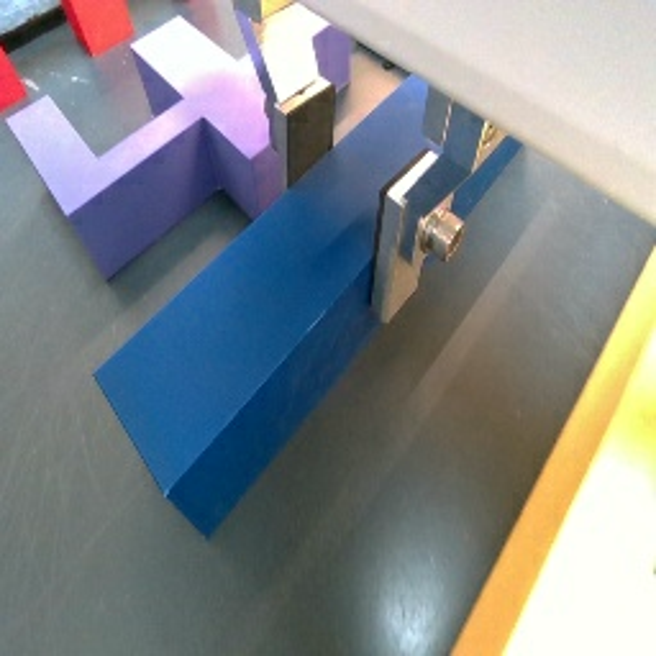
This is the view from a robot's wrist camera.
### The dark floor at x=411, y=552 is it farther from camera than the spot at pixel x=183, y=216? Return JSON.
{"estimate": false}

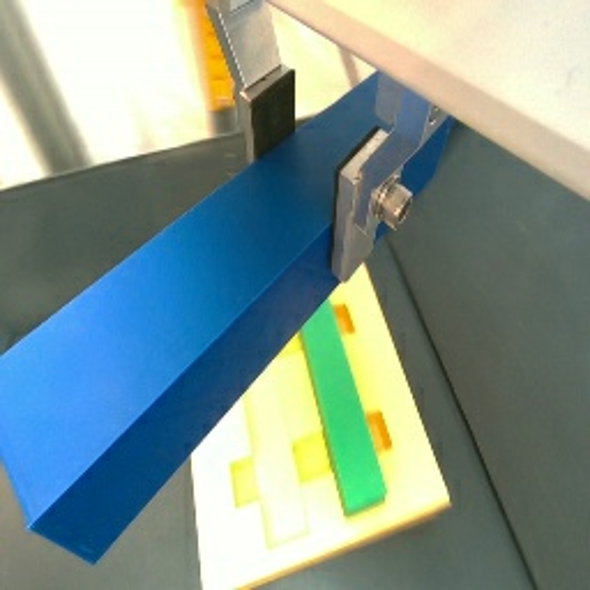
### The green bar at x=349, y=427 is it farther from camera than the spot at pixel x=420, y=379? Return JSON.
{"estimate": false}

